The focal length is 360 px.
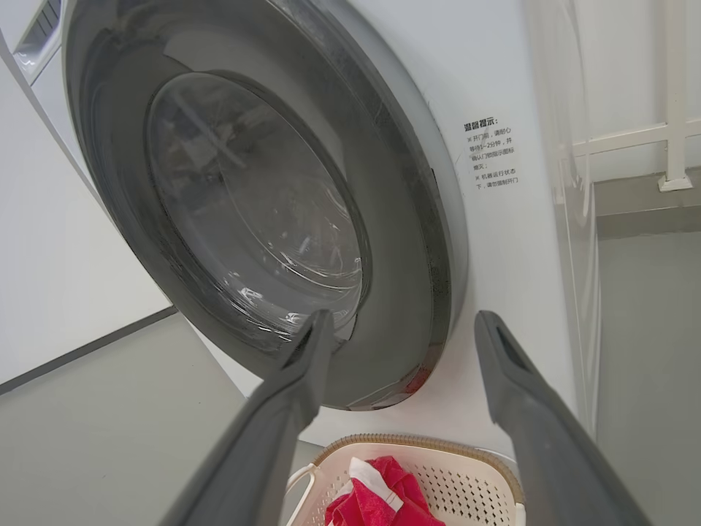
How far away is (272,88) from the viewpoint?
266mm

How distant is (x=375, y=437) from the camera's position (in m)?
0.496

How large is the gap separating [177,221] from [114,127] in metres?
0.135

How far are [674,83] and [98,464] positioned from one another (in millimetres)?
1678

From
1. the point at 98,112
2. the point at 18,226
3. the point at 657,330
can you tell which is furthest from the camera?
the point at 18,226

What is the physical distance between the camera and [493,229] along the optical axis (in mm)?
258

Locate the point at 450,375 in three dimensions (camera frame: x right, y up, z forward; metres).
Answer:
(0.108, -0.122, 0.378)

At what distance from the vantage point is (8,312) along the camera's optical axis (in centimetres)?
122.6

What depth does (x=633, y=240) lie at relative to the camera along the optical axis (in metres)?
0.788

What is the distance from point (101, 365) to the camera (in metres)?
1.424

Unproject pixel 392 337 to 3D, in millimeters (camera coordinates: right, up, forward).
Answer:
(41, -72, 343)

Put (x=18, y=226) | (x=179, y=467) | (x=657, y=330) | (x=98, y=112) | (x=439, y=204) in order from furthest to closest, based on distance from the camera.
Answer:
(x=18, y=226), (x=179, y=467), (x=657, y=330), (x=98, y=112), (x=439, y=204)

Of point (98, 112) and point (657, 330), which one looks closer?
point (98, 112)

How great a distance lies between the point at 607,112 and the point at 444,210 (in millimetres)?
932

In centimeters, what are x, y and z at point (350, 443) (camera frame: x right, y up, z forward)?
(0.1, -25.3, 50.5)

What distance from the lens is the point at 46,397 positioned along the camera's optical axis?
1.294 m

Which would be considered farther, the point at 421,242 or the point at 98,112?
the point at 98,112

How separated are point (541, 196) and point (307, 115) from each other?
173 millimetres

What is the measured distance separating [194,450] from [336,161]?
32.52 inches

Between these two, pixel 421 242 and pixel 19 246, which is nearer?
pixel 421 242

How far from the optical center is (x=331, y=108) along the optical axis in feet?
0.801

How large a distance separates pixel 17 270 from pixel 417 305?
4.715ft

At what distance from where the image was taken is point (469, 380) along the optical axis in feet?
1.196
